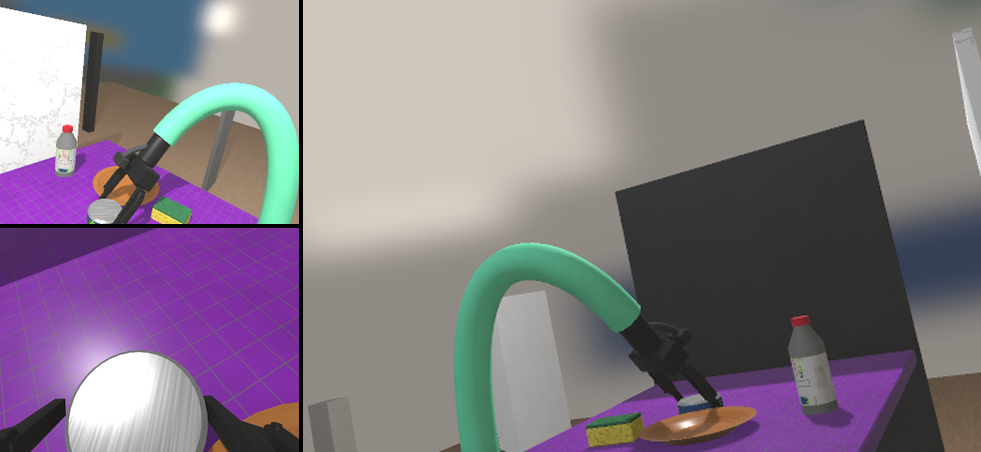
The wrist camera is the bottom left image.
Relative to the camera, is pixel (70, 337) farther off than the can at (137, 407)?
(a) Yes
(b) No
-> a
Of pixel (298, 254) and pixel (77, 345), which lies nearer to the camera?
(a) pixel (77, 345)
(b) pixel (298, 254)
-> a
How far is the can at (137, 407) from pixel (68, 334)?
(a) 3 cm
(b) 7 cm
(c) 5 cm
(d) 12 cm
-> d
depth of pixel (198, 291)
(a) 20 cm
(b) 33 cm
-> a
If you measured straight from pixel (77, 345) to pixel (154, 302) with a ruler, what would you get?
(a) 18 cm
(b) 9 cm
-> b
